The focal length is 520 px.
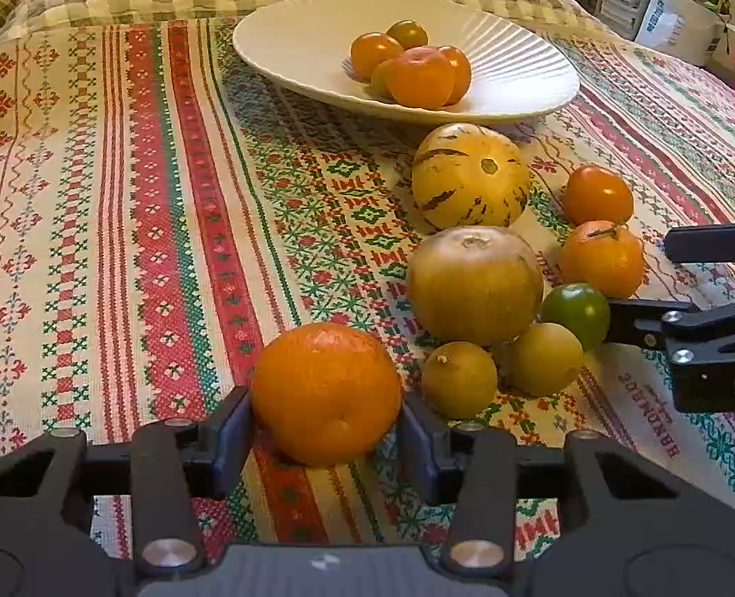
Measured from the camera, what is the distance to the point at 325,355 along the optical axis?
133 mm

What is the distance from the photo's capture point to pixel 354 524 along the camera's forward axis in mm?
143

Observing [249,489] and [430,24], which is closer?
[249,489]

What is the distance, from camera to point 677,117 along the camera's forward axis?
0.39 m

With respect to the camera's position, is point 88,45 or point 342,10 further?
point 342,10

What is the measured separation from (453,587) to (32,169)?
0.951 ft

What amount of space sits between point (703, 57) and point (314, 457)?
200.2 cm

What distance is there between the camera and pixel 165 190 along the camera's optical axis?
23.4 centimetres

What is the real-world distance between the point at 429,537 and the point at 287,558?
9.4 centimetres

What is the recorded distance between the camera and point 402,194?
251 millimetres

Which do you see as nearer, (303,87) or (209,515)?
(209,515)

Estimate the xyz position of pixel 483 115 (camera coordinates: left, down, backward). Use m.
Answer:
(-0.053, -0.082, -0.222)

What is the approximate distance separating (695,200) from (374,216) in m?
0.23

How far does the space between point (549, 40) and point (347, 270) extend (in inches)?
14.32

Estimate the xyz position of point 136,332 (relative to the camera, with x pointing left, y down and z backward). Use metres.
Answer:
(0.085, 0.013, -0.180)

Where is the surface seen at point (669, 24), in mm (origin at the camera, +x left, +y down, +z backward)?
(-1071, -926, -1400)

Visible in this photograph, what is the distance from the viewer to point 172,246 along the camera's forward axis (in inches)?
8.30

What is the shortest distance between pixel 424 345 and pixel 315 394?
0.234ft

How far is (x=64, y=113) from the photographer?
27.9 centimetres

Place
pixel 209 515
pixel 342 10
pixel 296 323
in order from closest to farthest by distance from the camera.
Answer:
pixel 209 515 → pixel 296 323 → pixel 342 10

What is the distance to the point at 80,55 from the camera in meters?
0.28

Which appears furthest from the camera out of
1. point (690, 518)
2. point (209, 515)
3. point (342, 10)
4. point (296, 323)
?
point (342, 10)

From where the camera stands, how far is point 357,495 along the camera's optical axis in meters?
0.15
